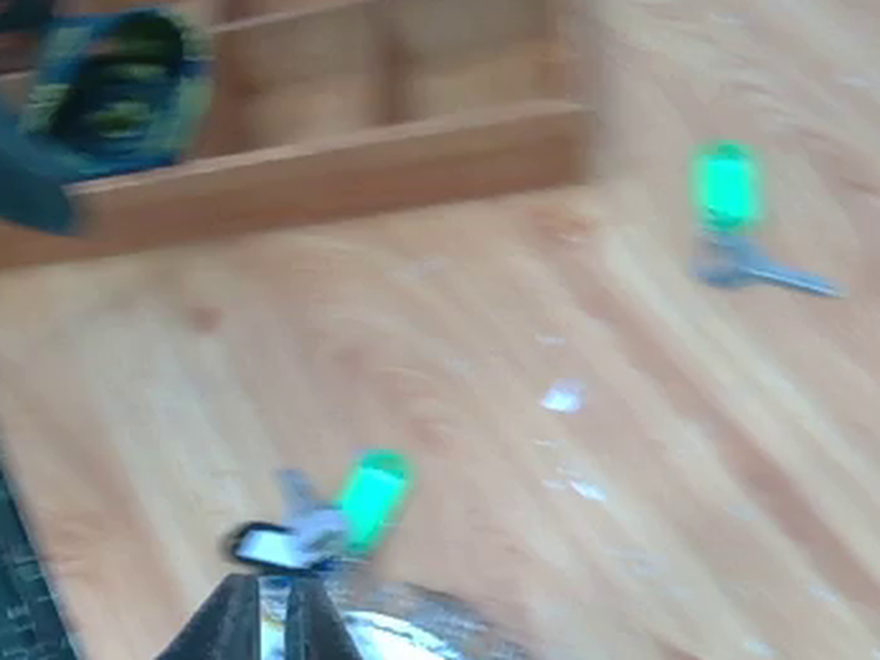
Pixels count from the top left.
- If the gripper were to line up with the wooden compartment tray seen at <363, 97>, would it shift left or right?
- right
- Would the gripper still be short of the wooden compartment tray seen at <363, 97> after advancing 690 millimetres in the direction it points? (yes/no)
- no
